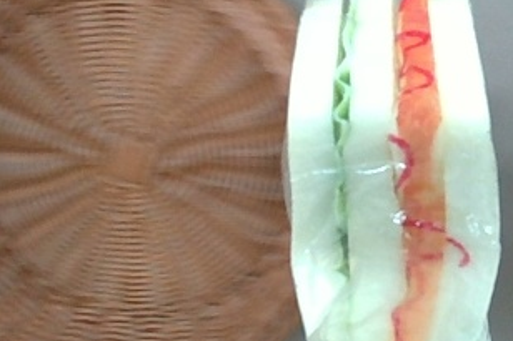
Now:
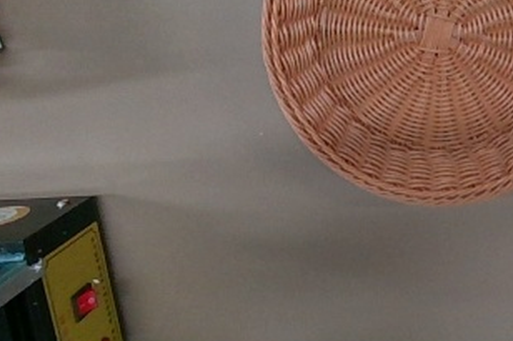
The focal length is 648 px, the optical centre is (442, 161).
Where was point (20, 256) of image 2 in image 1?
out of view
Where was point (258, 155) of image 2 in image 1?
out of view
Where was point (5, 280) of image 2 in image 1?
out of view
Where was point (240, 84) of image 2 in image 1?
out of view
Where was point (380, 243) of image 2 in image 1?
out of view
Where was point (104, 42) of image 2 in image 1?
out of view
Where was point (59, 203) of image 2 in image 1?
out of view
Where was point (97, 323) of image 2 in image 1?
out of view
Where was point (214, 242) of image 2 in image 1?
out of view
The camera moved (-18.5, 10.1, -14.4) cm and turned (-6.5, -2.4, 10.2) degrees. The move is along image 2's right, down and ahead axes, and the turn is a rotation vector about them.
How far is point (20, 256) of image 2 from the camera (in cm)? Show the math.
Same point in image 1: out of view, so can't triangulate
Depth ≈ 51.6 cm
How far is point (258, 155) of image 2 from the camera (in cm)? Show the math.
Same point in image 1: out of view, so can't triangulate
Depth ≈ 62.0 cm
